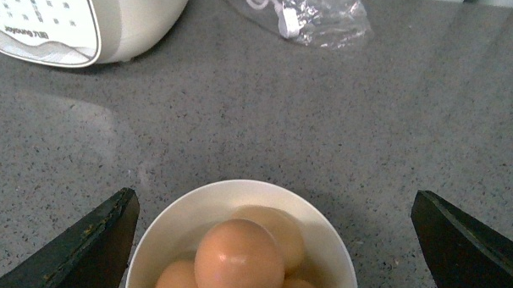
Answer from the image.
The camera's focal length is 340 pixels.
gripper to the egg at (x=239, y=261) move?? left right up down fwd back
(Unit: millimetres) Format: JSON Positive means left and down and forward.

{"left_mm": 10, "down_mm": 54, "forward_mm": 20}

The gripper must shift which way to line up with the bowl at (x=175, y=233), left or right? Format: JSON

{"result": "left"}

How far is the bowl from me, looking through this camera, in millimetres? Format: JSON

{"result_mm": 201}

